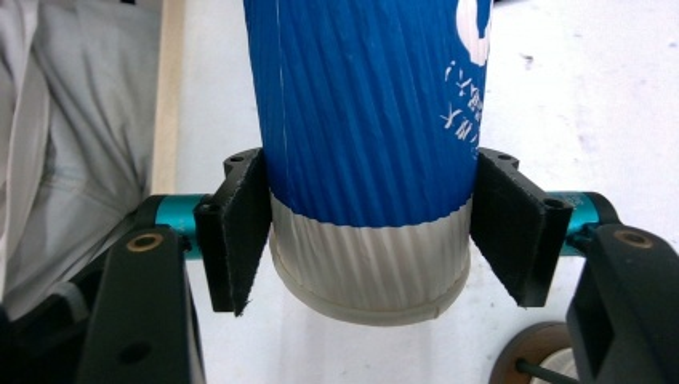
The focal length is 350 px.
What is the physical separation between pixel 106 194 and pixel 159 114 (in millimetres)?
118

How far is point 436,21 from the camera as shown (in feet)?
0.226

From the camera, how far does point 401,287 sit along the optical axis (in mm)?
86

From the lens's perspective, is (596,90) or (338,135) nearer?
(338,135)

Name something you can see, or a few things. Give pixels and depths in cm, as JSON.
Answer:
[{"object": "cup", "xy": [369, 120], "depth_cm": 7.3}]

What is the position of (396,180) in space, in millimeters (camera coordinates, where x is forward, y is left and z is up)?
(78, -13, 3)

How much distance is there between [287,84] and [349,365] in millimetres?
180

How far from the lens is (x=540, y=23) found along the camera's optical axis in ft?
0.944

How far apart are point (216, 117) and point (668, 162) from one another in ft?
1.156

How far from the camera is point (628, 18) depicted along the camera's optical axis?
1.013 feet

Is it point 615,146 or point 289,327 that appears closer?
point 289,327

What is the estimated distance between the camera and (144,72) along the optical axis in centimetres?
30.9

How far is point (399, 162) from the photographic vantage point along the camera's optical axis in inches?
3.02

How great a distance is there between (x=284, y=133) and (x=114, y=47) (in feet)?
1.020

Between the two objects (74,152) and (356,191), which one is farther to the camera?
(74,152)

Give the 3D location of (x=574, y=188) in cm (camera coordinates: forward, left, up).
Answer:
(25.9, -17.6, 0.2)

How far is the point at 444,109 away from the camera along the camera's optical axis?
75 millimetres

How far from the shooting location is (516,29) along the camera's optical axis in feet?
0.922
